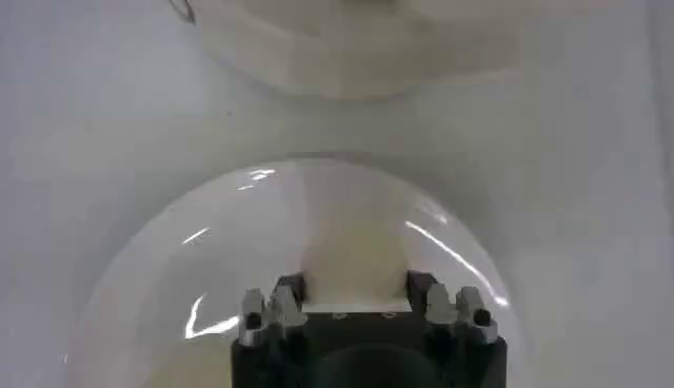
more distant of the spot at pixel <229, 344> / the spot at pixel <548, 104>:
spot at pixel <548, 104>
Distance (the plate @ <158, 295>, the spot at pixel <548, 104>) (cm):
33.5
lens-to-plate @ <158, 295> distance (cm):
22.9
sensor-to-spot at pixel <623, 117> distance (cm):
29.3
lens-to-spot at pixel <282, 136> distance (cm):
25.9
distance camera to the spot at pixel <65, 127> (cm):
24.3
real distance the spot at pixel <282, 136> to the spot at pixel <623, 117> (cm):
29.1
